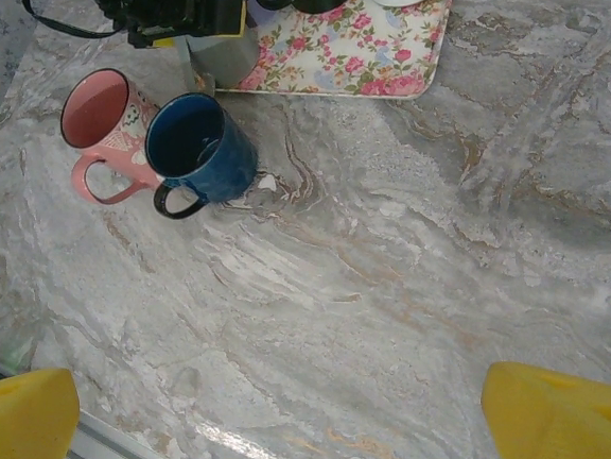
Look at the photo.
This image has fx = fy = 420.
Q: After turning this image 90 degrees to the right, is the red mug at (106, 117) in the top or bottom half?
A: bottom B: top
A: B
Q: For the shortest reach from an image edge to the blue mug at (197, 149), should the arm enter from the left or right edge?
A: right B: left
A: B
Q: To put the red mug at (106, 117) at the image centre by turning the camera, should the camera turn right or left?
A: right B: left
A: B
